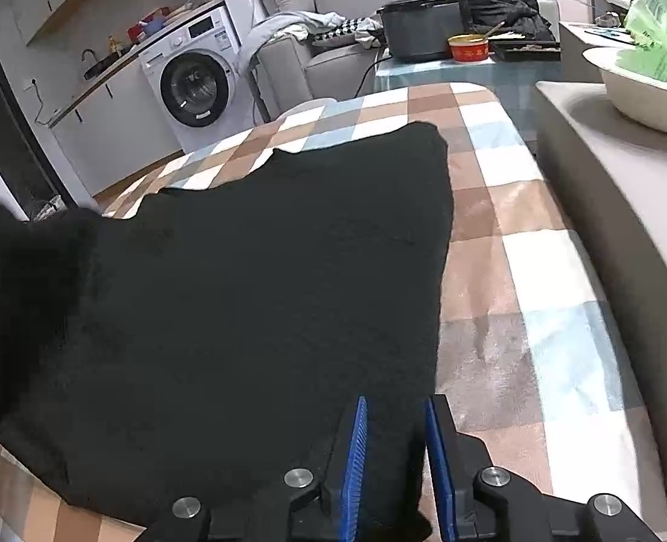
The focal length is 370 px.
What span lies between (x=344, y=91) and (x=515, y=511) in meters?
2.000

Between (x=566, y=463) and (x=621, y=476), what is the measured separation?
27mm

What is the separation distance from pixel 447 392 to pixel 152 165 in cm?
312.1

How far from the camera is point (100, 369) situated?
246mm

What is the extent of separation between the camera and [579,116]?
0.745 feet

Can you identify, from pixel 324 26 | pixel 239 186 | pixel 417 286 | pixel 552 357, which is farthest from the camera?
pixel 324 26

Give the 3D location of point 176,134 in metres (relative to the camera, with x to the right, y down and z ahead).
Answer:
(-1.140, -0.985, 2.355)

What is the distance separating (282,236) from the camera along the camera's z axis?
0.281 meters

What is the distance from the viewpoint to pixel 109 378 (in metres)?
0.236

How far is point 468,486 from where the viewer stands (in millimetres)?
68

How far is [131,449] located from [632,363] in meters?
0.296

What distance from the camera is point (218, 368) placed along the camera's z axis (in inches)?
8.20

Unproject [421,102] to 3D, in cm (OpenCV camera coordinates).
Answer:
(11.3, -23.9, 47.2)

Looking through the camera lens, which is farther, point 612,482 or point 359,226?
point 359,226

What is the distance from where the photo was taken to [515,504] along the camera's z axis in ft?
0.190

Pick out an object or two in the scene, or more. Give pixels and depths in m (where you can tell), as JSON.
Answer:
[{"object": "checked tablecloth", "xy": [510, 275], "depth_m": 0.209}, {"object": "green bag", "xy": [666, 41]}, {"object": "washing machine", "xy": [196, 76], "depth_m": 2.090}, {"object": "black knit garment", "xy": [257, 293], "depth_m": 0.243}, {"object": "black box", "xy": [426, 31], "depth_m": 1.029}]

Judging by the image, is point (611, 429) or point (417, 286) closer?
point (611, 429)

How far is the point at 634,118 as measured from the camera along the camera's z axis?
19.8cm
